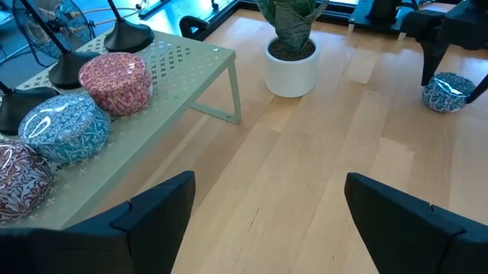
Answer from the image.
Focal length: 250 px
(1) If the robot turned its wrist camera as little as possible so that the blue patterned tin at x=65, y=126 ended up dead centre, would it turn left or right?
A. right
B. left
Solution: B
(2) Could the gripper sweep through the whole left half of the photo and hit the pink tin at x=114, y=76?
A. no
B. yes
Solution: B
